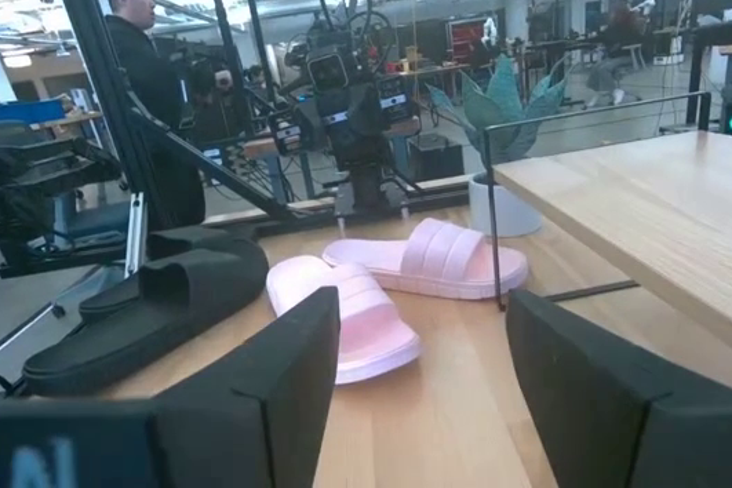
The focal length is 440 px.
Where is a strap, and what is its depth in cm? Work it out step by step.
Pixel: (444, 244)
Opposite edges: (407, 242), (469, 261)
Apparent size = sqrt((469 - 407)^2 + (261 - 242)^2) = 65 px
Real size ≈ 7.2 cm
Depth = focal length * real size / apparent size = 440 * 7.2 / 65 = 48.7 cm
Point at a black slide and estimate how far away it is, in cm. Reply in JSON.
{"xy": [201, 283], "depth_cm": 49.5}
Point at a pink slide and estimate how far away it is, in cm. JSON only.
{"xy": [379, 343], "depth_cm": 38.1}
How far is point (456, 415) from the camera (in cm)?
32.8
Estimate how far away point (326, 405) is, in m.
0.091
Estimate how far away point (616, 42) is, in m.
3.379
